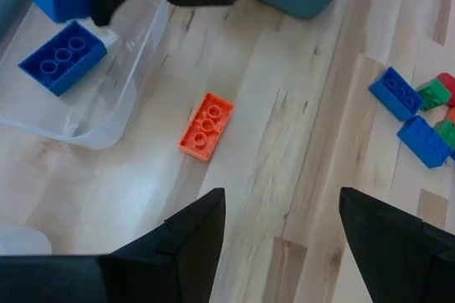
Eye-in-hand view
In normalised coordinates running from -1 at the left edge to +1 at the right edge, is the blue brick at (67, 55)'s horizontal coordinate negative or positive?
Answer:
negative
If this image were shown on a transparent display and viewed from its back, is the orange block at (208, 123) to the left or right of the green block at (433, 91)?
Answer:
right
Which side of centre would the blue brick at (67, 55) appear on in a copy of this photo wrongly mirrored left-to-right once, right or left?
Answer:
right
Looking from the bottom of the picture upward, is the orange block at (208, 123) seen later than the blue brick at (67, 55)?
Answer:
no
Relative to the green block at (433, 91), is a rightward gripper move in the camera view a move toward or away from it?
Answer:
toward
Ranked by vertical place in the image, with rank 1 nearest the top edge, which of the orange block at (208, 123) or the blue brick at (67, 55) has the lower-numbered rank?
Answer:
the blue brick
